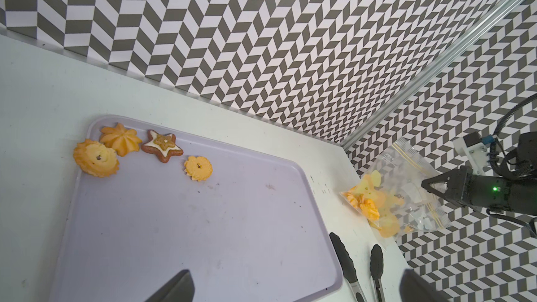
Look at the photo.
Prompt: Tell me the sideways distance I'd have to cover to line up with the lilac tray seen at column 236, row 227. (in mm) Roughly is fine.
Response: left: 74 mm

Prompt: How much more must the gripper move forward for its fingers to be level with the lilac tray? (in mm) Roughly is fine.
Response: about 182 mm

